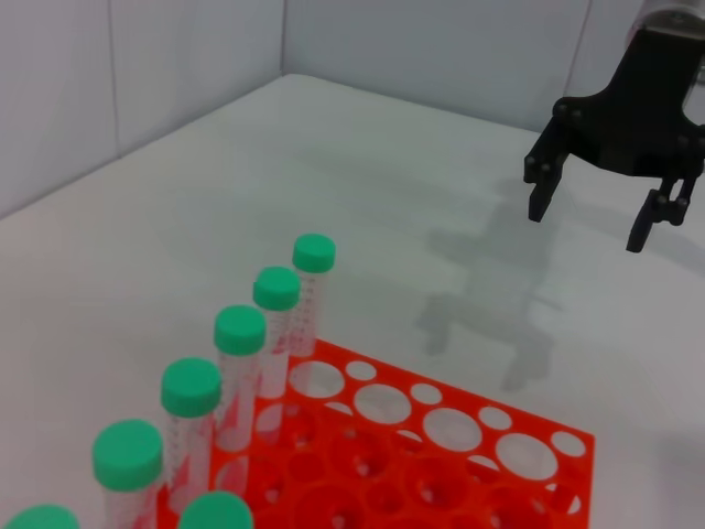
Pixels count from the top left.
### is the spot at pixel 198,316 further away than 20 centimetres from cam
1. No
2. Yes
2

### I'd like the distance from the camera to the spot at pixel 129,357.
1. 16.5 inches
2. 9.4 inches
1

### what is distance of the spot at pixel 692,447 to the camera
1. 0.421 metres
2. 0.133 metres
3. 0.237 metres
1

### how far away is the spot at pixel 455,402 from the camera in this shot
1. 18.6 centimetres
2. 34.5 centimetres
2

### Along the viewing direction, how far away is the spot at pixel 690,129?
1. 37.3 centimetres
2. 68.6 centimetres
1

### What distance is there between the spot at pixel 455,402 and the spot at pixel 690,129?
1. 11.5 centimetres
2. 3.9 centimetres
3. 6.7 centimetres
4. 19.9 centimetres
4

